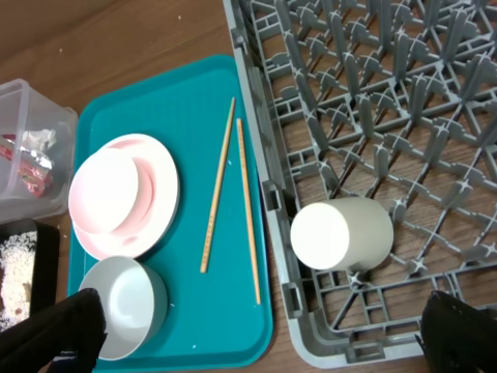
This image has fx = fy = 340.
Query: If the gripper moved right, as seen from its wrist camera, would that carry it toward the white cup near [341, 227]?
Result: Yes
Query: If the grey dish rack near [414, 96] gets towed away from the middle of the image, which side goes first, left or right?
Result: Right
